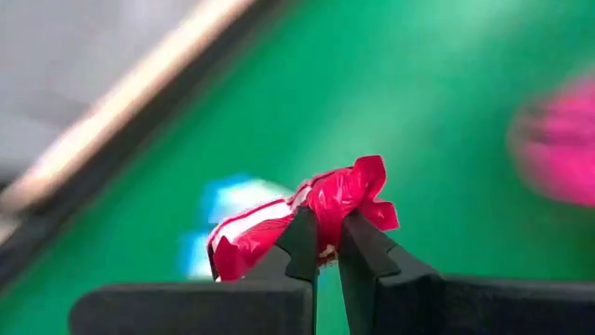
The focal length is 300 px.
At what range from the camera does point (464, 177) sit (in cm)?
26.6

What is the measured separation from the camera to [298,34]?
247 millimetres

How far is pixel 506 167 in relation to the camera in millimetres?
273

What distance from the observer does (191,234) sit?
0.225 metres

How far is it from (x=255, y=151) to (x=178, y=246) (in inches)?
3.60

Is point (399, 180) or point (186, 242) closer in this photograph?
point (186, 242)

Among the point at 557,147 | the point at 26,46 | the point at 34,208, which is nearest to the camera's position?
the point at 34,208

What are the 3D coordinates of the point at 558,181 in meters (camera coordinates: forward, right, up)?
(0.263, 0.228, -0.010)

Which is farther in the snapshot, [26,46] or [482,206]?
[482,206]

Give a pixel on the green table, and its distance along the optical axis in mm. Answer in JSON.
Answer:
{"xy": [446, 84], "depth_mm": 267}

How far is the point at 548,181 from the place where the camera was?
274 mm

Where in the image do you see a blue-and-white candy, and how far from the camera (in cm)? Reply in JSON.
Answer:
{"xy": [223, 209], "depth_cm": 22.9}

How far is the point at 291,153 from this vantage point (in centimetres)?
24.2

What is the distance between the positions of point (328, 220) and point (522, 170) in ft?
0.876

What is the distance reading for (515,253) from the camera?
0.886 ft

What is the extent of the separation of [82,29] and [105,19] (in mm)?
19

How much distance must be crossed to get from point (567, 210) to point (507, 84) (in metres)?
0.132

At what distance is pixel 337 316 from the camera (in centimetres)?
24.1

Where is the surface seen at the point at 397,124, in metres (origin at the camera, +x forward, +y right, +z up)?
(0.258, 0.084, 0.039)

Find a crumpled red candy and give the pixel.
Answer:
(330, 202)
